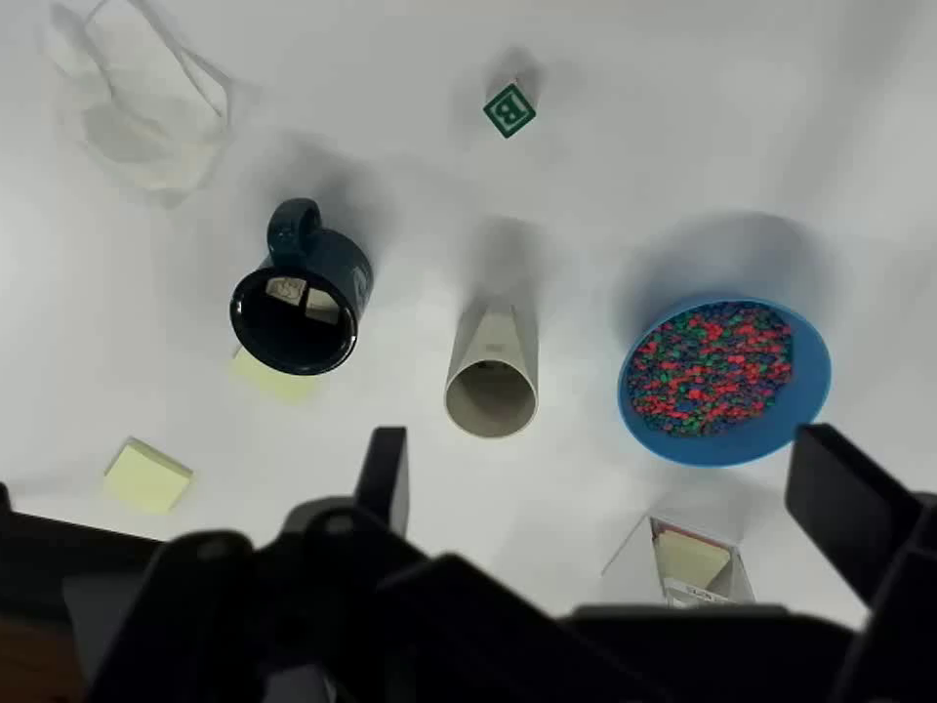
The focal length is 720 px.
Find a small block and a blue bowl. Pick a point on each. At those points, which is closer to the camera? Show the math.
Small block: pixel (147, 479), depth: about 81.7 cm
Blue bowl: pixel (759, 435), depth: about 64.5 cm
Compare the depths: 64.5 < 81.7
Answer: blue bowl
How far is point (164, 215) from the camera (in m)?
0.649
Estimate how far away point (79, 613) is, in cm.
143.8
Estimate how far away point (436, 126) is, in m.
0.578
